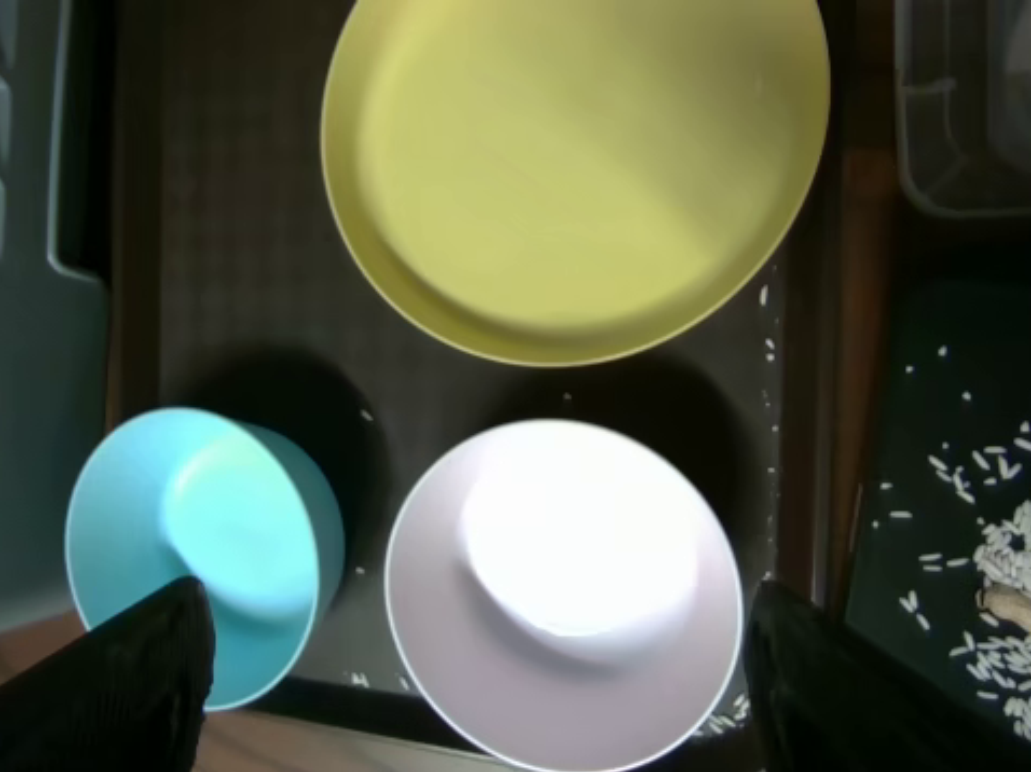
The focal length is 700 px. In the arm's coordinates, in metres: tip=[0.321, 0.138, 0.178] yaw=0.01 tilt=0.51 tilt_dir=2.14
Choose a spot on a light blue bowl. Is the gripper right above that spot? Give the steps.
Light blue bowl: at (201, 503)
Going straight down, the gripper lands at: (606, 478)
Gap right in the picture ≈ -0.183 m
Gap up in the picture ≈ -0.019 m
Picture right, in the arm's axes = (cos(yaw), sin(yaw)) = (cos(0.01), sin(0.01)) = (1.000, 0.010)
Picture up, in the arm's axes = (-sin(yaw), cos(yaw)) = (-0.010, 1.000)
Move = gap right × picture right + gap up × picture up = -0.183 × (1.000, 0.010) + (-0.019) × (-0.010, 1.000) = (-0.183, -0.021) m
Target = tip + move = (0.321, 0.138) + (-0.183, -0.021) = (0.138, 0.117) m
Length of the move = √((-0.183)² + (-0.021)²) = 0.184 m
Lined up (within 0.02 m)? 0.184 ≥ 0.02, so no
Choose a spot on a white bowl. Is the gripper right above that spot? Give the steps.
White bowl: at (566, 607)
Going straight down, the gripper lands at: (606, 478)
Gap right in the picture ≈ -0.016 m
Gap up in the picture ≈ -0.051 m
Picture right, in the arm's axes = (cos(yaw), sin(yaw)) = (cos(0.01), sin(0.01)) = (1.000, 0.010)
Picture up, in the arm's axes = (-sin(yaw), cos(yaw)) = (-0.010, 1.000)
Move = gap right × picture right + gap up × picture up = -0.016 × (1.000, 0.010) + (-0.051) × (-0.010, 1.000) = (-0.015, -0.051) m
Target = tip + move = (0.321, 0.138) + (-0.015, -0.051) = (0.306, 0.087) m
Length of the move = √((-0.015)² + (-0.051)²) = 0.053 m
Lined up (within 0.02 m)? 0.053 ≥ 0.02, so no
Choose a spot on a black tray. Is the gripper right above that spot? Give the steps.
Black tray: at (257, 335)
Going straight down, the gripper lands at: (606, 478)
Gap right in the picture ≈ -0.154 m
Gap up in the picture ≈ 0.058 m
Picture right, in the arm's axes = (cos(yaw), sin(yaw)) = (cos(0.01), sin(0.01)) = (1.000, 0.010)
Picture up, in the arm's axes = (-sin(yaw), cos(yaw)) = (-0.010, 1.000)
Move = gap right × picture right + gap up × picture up = -0.154 × (1.000, 0.010) + 0.058 × (-0.010, 1.000) = (-0.155, 0.056) m
Target = tip + move = (0.321, 0.138) + (-0.155, 0.056) = (0.166, 0.194) m
Length of the move = √((-0.155)² + 0.056²) = 0.165 m
Lined up (within 0.02 m)? 0.165 ≥ 0.02, so no
